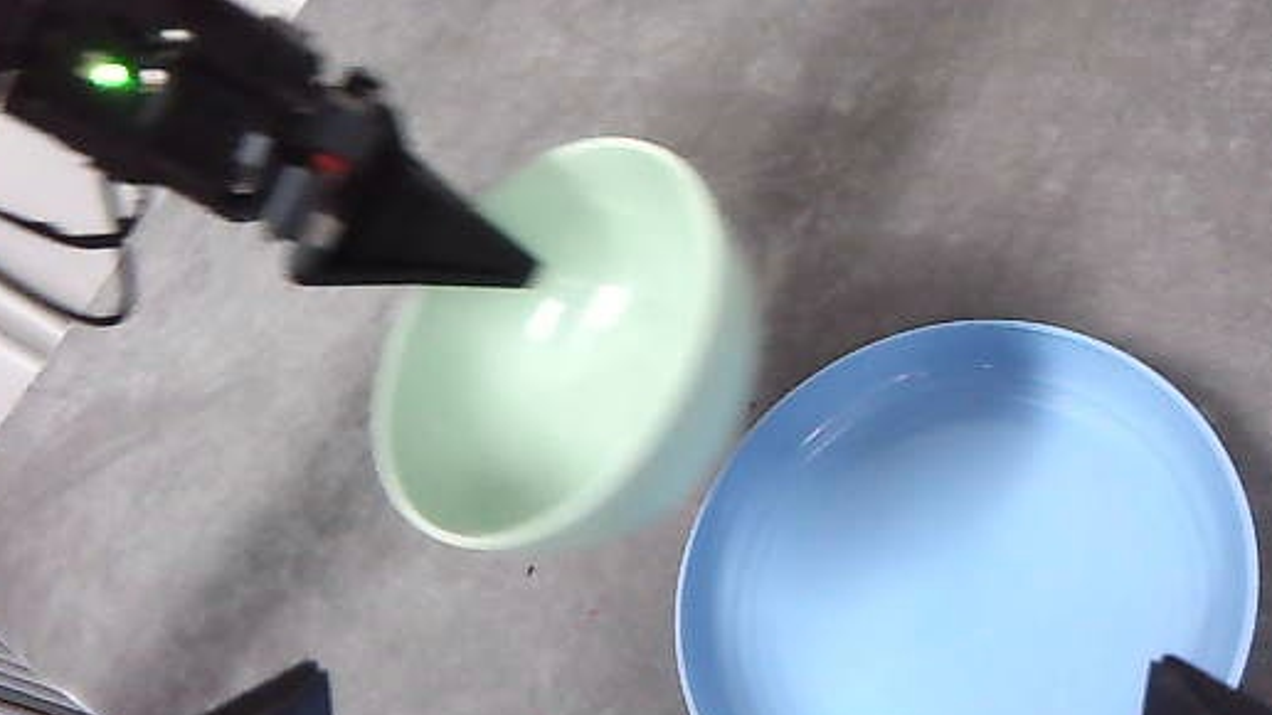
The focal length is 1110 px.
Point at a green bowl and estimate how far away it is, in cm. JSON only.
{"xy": [560, 408], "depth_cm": 42.4}
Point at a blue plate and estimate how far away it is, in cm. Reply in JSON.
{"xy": [950, 553], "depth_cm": 40.0}
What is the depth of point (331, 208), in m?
0.354
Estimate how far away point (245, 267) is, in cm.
70.8
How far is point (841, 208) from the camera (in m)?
0.508
